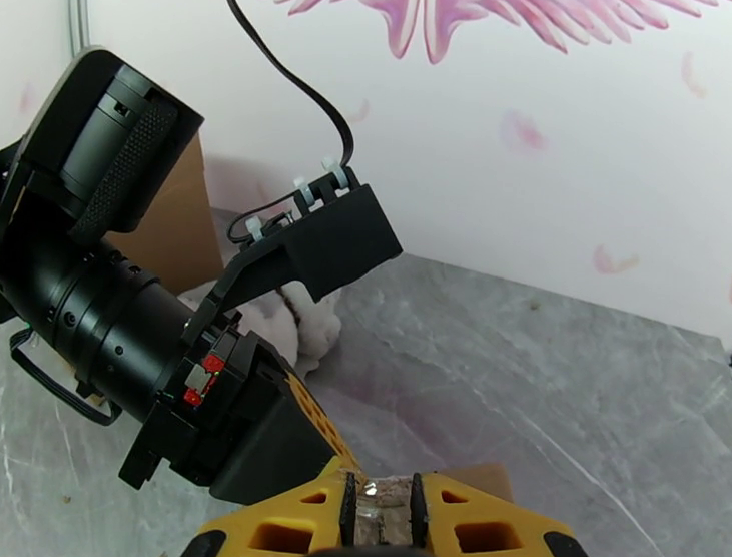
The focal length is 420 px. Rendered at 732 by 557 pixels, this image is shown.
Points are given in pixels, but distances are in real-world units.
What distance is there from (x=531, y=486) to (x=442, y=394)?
133 millimetres

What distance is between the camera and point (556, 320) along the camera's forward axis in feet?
1.628

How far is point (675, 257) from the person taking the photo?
43.8 centimetres

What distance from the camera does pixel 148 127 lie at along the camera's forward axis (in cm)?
12.9

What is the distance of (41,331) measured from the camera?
0.444 feet

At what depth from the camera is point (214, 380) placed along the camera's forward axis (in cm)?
13.1

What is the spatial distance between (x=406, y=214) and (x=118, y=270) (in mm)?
435

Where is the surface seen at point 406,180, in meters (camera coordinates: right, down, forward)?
(0.050, -0.122, 0.520)

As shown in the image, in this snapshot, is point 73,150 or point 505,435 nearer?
point 73,150

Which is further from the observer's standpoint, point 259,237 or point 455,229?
point 455,229

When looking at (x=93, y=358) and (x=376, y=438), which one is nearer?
(x=93, y=358)

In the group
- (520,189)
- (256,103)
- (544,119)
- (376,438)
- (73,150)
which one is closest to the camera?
(73,150)

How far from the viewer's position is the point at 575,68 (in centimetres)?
36.5

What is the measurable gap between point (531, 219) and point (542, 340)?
0.484 feet

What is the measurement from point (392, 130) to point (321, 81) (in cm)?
10.7

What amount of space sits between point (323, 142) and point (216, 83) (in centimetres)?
18.6

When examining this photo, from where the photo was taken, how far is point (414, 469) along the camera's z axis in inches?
13.66

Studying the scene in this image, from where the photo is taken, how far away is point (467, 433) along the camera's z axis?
376 millimetres

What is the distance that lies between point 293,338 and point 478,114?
311 mm

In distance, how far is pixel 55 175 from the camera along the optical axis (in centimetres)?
11.9

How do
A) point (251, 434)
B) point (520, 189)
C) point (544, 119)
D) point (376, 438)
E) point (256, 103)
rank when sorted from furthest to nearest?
1. point (256, 103)
2. point (520, 189)
3. point (544, 119)
4. point (376, 438)
5. point (251, 434)

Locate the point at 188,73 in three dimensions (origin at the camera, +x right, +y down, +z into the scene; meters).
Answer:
(-0.263, -0.298, 0.521)

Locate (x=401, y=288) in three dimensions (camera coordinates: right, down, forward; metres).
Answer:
(0.044, 0.012, 0.530)
